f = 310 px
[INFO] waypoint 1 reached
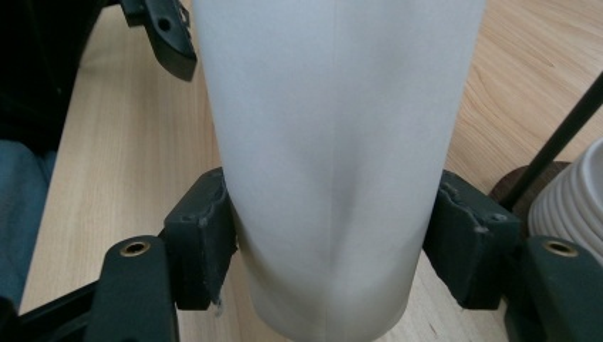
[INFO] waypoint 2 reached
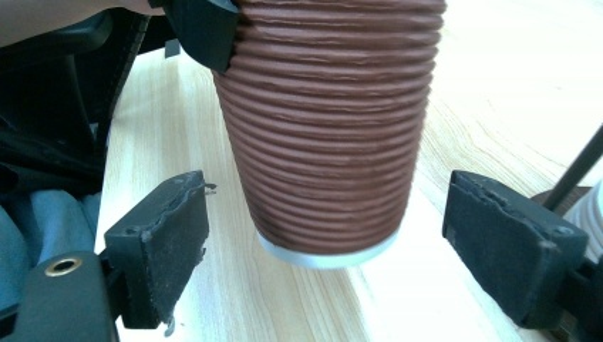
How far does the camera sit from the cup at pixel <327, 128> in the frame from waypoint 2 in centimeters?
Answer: The distance between the lens and the cup at pixel <327, 128> in the frame from waypoint 2 is 8.2 centimetres.
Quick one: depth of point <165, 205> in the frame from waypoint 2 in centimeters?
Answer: Point <165, 205> in the frame from waypoint 2 lies at roughly 7.2 centimetres from the camera.
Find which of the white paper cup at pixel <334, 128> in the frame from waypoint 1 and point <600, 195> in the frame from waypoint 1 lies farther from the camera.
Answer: Of the two, the white paper cup at pixel <334, 128> in the frame from waypoint 1 and point <600, 195> in the frame from waypoint 1, the farther is point <600, 195> in the frame from waypoint 1.
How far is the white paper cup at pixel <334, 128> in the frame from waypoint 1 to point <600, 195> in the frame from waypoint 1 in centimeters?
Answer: The segment joining the white paper cup at pixel <334, 128> in the frame from waypoint 1 and point <600, 195> in the frame from waypoint 1 has a length of 13.2 centimetres.
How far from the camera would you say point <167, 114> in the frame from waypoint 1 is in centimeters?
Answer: The scene depth at point <167, 114> in the frame from waypoint 1 is 25.8 centimetres.
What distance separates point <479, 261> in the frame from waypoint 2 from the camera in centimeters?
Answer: The photo places point <479, 261> in the frame from waypoint 2 at a depth of 8.2 centimetres.
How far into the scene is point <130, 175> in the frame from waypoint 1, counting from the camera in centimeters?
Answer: Along the camera's viewing axis, point <130, 175> in the frame from waypoint 1 is 22.2 centimetres out.
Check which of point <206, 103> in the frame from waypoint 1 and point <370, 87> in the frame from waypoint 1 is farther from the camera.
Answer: Of the two, point <206, 103> in the frame from waypoint 1 and point <370, 87> in the frame from waypoint 1, the farther is point <206, 103> in the frame from waypoint 1.
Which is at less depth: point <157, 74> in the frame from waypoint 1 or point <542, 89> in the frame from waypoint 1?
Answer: Between point <542, 89> in the frame from waypoint 1 and point <157, 74> in the frame from waypoint 1, the nearer to the camera turns out to be point <542, 89> in the frame from waypoint 1.
